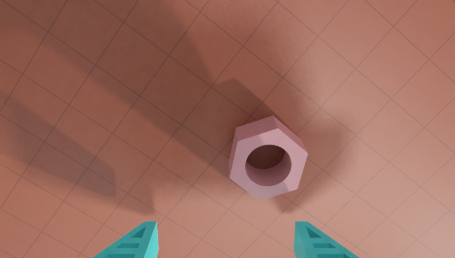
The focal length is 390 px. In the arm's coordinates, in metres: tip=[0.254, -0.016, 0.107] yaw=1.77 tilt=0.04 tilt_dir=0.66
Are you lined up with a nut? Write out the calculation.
Nut: pixel (274, 175)
Going straight down, the gripper lands at: (225, 212)
Gap right in the image: about 0.019 m
Gap up in the image: about 0.021 m
Image right, in the arm's axes = (cos(yaw), sin(yaw)) = (cos(1.77), sin(1.77)) = (-0.198, 0.980)
Image up, in the arm's axes = (-sin(yaw), cos(yaw)) = (-0.980, -0.198)
Move = gap right * image right + gap up * image up = 0.019 * (-0.198, 0.980) + 0.021 * (-0.980, -0.198) = (-0.024, 0.014) m
Target = tip + move = (0.254, -0.016) + (-0.024, 0.014) = (0.230, -0.002) m
Length of the move = sqrt((-0.024)^2 + 0.014^2) = 0.028 m
Lined up (within 0.02 m)? 0.028 >= 0.02, so no
